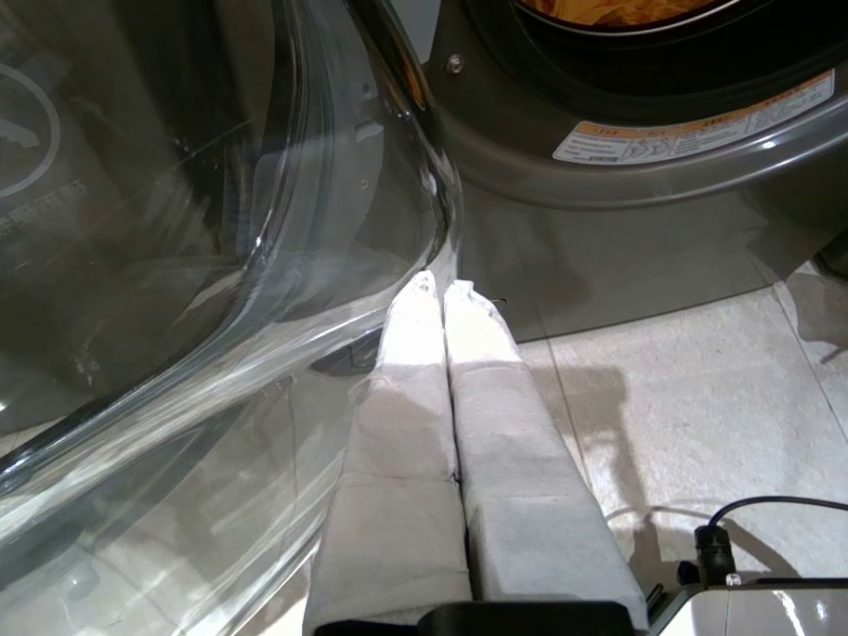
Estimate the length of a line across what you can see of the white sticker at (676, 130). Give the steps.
Physical span ≈ 25.4 cm
Edges: (553, 156), (829, 98)
Apparent span = √((829 - 553)² + (156 - 98)²) = 282 px
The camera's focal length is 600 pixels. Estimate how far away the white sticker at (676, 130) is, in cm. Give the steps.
Depth = focal length · physical span / apparent span = 600 · 25.4 / 282 = 54.0 cm
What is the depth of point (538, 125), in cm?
48.8
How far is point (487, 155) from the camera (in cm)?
49.3
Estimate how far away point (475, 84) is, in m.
0.438
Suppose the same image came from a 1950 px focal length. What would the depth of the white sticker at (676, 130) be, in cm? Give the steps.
Depth = focal length · physical span / apparent span = 1950 · 25.4 / 282 = 175.6 cm
